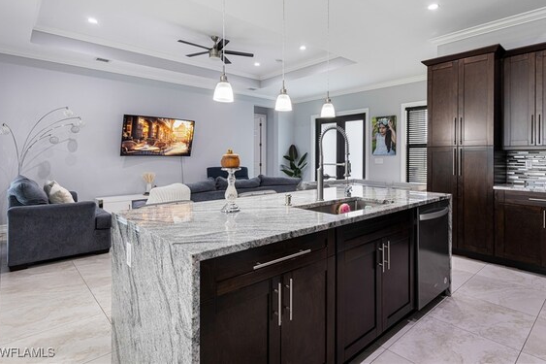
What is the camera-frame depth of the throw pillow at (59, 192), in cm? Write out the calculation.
Edge pixels: (48, 197), (73, 197)
Physical size across the view ≈ 31.6 cm
Size in pixels = 73 - 48 = 25 px
Focal length ≈ 300 px
Depth = focal length · physical size / size in pixels = 300 · 31.6 / 25 = 379.2 cm
